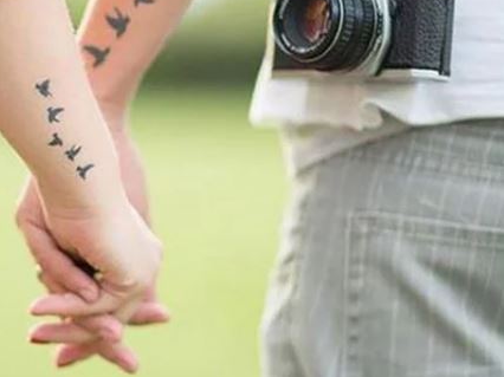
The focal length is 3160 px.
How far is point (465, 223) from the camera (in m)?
2.229
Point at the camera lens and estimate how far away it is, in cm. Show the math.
Pixel: (327, 21)
Opposite edges: (273, 19), (380, 23)
Apparent span = sqrt((380 - 273)**2 + (23 - 19)**2) = 107 px
Actual span ~ 7.6 cm
Depth = focal length * actual span / apparent span = 3160 * 7.6 / 107 = 224.4 cm
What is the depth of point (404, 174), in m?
2.261
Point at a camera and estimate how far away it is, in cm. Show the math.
Pixel: (366, 15)
Opposite edges: (273, 18), (453, 11)
Apparent span = sqrt((453 - 273)**2 + (18 - 11)**2) = 180 px
Actual span ~ 12.9 cm
Depth = focal length * actual span / apparent span = 3160 * 12.9 / 180 = 226.5 cm
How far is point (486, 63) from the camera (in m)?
2.228
